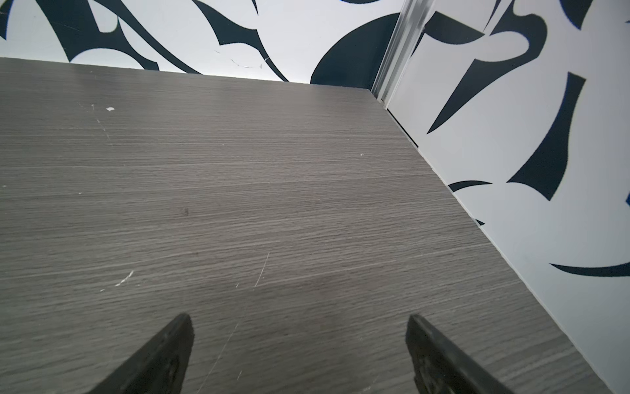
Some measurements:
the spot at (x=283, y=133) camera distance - 12 in
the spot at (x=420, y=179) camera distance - 11 in
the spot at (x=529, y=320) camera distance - 7 in
